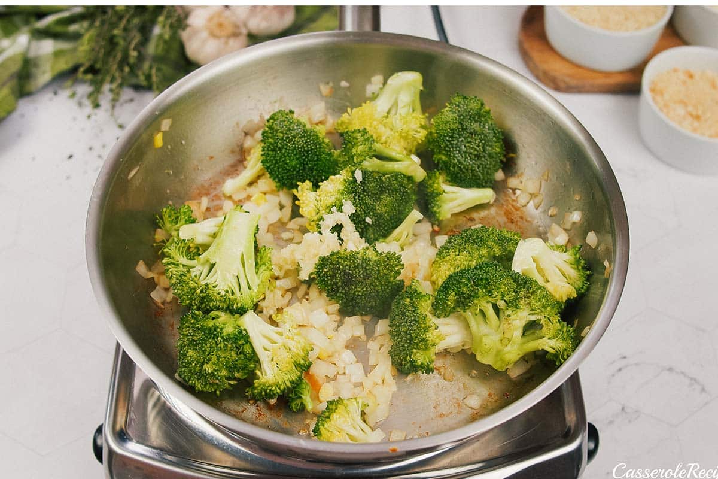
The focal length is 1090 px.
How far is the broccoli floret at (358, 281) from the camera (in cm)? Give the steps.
Edge pixels: (314, 281), (404, 281)
Actual size ≈ 5.0 cm
Size in pixels = 404 - 314 = 90 px
Distance from the camera = focal length * actual size / size in pixels = 1090 * 5.0 / 90 = 60.6 cm
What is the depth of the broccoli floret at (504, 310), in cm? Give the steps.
Edge pixels: (462, 269), (559, 364)
Actual size ≈ 7.2 cm
Size in pixels = sqrt((559 - 462)^2 + (364 - 269)^2) = 136 px
Distance from the camera = focal length * actual size / size in pixels = 1090 * 7.2 / 136 = 57.7 cm
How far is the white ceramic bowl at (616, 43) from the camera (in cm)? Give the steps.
Edge pixels: (543, 17), (670, 17)
Actual size ≈ 8.7 cm
Size in pixels = 670 - 543 = 127 px
Distance from the camera = focal length * actual size / size in pixels = 1090 * 8.7 / 127 = 74.7 cm
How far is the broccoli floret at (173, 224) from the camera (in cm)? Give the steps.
Edge pixels: (155, 236), (193, 210)
Actual size ≈ 2.7 cm
Size in pixels = sqrt((193 - 155)^2 + (236 - 210)^2) = 46 px
Distance from the camera = focal length * actual size / size in pixels = 1090 * 2.7 / 46 = 64.0 cm
